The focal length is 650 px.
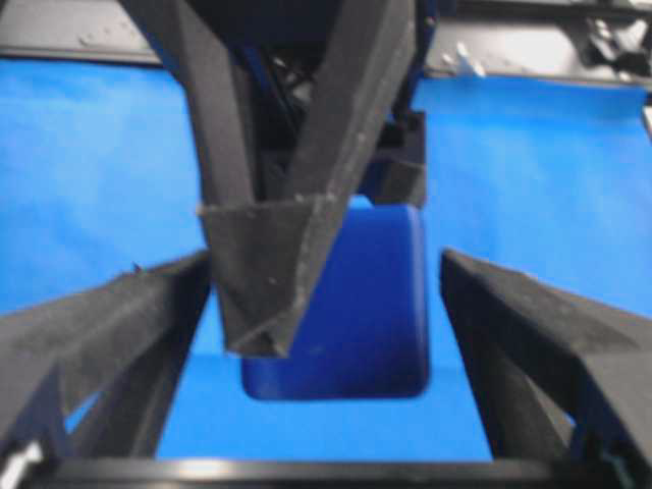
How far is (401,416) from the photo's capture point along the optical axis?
42.2 centimetres

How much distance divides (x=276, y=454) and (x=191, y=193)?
9.28 inches

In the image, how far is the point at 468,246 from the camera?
20.46 inches

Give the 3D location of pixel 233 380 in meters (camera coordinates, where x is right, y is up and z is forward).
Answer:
(-0.054, -0.094, 0.433)

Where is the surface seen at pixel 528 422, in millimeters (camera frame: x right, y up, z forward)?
(41, -35, 126)

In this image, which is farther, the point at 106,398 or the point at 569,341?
the point at 106,398

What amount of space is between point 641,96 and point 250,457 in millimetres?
505

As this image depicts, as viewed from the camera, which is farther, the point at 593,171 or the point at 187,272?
the point at 593,171

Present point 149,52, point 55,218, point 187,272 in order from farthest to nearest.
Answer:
point 149,52
point 55,218
point 187,272

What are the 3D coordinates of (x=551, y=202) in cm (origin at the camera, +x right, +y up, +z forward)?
(20.3, 3.3, 55.6)

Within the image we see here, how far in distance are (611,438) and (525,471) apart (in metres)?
0.014

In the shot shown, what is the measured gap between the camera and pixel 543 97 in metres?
0.626

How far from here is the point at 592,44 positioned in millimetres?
718

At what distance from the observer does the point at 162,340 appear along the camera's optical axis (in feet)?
0.466

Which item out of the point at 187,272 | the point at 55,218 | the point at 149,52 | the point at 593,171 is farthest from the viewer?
the point at 149,52

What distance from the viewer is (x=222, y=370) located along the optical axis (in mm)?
436

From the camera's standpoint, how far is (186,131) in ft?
1.929

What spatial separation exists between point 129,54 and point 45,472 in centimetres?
61.4

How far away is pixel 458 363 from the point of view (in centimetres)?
45.0

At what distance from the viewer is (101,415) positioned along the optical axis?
130 millimetres

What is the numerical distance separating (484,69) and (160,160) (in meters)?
0.350

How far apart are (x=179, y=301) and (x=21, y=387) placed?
54 mm

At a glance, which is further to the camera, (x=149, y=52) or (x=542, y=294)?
(x=149, y=52)
